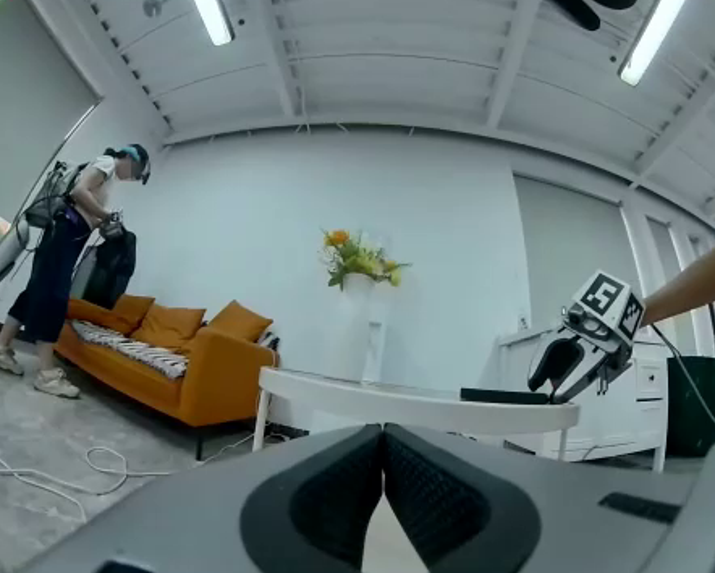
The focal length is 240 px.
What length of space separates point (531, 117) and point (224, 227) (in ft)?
9.87

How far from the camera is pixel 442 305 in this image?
4.995ft

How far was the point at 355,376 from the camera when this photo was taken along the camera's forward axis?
49.1cm

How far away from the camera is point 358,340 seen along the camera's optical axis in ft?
1.69

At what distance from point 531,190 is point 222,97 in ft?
11.14

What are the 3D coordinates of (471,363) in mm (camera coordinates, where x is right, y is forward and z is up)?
(699, 1365, -472)

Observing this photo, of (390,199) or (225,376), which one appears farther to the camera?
(390,199)

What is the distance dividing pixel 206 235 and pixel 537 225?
2904mm

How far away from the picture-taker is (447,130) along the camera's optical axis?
2.16 m

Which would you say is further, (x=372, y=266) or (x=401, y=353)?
(x=401, y=353)

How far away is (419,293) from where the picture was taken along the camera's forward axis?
1568 mm

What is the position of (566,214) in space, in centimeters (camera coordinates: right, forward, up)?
(198.3, 183.8, 72.9)

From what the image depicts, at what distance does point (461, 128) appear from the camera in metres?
1.98

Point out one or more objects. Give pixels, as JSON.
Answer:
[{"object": "orange sofa", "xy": [167, 356]}]

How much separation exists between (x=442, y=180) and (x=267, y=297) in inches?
65.64

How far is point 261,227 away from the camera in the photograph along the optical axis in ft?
6.31

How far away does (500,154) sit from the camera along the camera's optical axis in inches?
78.37

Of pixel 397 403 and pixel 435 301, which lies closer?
pixel 397 403
